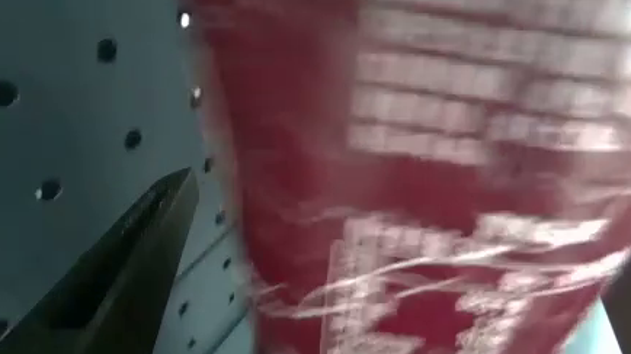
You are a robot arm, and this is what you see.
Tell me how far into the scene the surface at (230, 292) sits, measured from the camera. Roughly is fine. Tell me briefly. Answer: 207 mm, roughly.
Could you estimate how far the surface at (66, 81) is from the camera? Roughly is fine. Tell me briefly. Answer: It's about 112 mm away.
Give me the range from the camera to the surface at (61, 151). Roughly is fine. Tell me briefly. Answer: I'd estimate 117 mm.
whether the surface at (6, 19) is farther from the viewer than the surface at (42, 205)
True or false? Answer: False
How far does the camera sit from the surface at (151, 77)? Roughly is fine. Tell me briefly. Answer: 134 mm.
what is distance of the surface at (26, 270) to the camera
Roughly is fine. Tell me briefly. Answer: I'd say 119 mm.
